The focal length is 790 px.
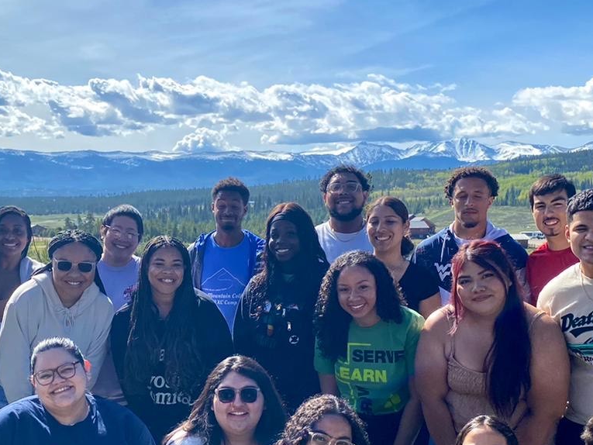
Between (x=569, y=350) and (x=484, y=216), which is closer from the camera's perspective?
(x=569, y=350)

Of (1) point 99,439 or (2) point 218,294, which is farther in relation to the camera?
(2) point 218,294

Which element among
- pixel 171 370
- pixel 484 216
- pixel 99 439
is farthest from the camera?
pixel 484 216

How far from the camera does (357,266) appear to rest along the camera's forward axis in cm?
449

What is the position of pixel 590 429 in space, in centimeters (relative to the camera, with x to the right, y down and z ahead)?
(121, 86, 331)

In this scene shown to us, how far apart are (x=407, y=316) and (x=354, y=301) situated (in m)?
0.35

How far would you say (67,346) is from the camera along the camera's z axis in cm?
382

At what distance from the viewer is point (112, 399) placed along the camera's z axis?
490 cm

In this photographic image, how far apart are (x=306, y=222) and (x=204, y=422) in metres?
1.79

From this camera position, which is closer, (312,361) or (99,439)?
(99,439)

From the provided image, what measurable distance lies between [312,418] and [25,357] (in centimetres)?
230

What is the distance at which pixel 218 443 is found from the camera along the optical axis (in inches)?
148

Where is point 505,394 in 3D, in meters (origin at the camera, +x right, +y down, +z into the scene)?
(1.05, 0.87, 4.01)

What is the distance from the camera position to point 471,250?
4135 mm

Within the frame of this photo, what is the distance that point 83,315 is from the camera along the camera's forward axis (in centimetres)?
483

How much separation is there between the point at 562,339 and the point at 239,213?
265 cm

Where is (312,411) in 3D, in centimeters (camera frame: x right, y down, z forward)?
(7, 82, 336)

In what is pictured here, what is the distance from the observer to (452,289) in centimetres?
426

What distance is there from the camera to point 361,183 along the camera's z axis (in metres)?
6.08

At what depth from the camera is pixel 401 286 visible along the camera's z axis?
5329mm

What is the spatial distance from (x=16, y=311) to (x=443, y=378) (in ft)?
8.55

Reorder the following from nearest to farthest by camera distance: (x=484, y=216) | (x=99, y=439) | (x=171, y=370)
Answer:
(x=99, y=439), (x=171, y=370), (x=484, y=216)

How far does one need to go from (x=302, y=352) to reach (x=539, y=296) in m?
1.44
